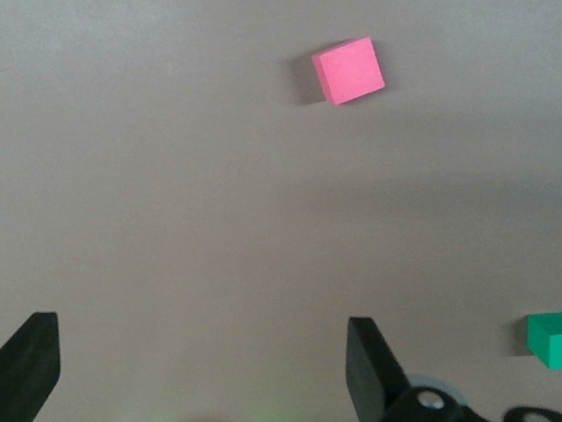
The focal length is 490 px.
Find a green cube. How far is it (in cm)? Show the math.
Location: (557, 340)
Edges: (558, 313), (558, 368)
Size in pixels = 368 - 313 = 55 px
True size ~ 6.9 cm
Distance = focal length * true size / size in pixels = 490 * 6.9 / 55 = 61.5 cm
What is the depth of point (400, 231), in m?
0.643
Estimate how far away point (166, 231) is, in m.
0.651
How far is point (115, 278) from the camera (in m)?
0.667
